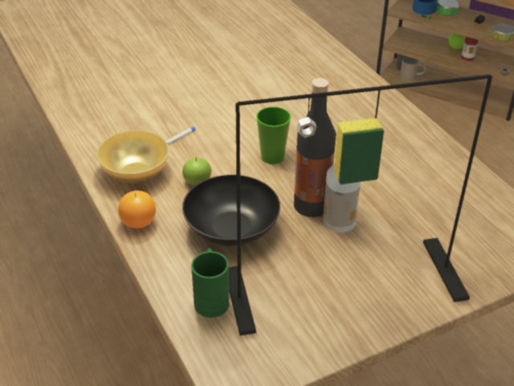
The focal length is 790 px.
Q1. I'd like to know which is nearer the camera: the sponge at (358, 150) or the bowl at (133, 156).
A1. sponge

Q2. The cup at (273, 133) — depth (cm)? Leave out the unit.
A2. 168

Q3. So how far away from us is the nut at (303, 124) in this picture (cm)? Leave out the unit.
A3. 119

